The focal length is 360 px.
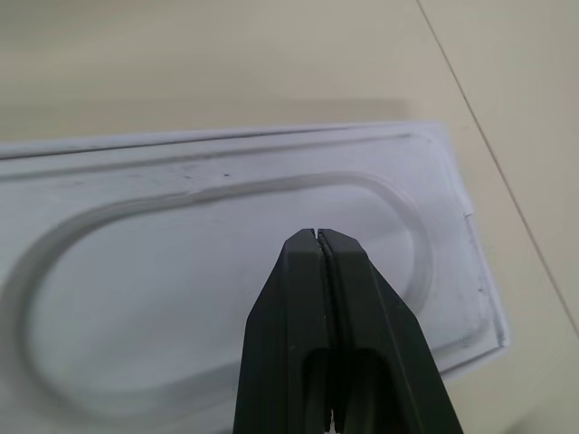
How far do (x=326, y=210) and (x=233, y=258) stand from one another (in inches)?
1.40

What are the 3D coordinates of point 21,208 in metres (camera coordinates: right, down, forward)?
(-0.067, -0.002, 0.090)

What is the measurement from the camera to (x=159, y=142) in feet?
0.355

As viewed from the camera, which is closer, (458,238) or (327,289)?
(327,289)

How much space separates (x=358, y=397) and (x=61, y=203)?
0.085 m

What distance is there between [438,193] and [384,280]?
0.263ft

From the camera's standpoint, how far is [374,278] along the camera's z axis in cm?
7.1

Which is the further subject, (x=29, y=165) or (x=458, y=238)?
(x=458, y=238)

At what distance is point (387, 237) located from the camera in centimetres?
12.7

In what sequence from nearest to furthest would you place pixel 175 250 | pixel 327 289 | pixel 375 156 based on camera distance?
pixel 327 289 → pixel 175 250 → pixel 375 156

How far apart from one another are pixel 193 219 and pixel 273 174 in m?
0.030

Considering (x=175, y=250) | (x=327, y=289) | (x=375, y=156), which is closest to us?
(x=327, y=289)

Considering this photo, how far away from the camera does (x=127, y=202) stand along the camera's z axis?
9.7 centimetres

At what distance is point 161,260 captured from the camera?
0.096m

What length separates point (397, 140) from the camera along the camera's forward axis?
0.140m

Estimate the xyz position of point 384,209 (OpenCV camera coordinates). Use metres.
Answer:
(0.036, -0.003, 0.129)

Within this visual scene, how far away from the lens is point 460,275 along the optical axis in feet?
0.485

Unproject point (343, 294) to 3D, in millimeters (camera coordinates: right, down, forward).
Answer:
(11, 14, 66)

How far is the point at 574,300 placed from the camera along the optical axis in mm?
193

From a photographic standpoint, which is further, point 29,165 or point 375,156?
point 375,156

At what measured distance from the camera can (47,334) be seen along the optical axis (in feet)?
0.276

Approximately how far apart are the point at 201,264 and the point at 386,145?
0.084m

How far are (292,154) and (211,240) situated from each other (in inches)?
1.67
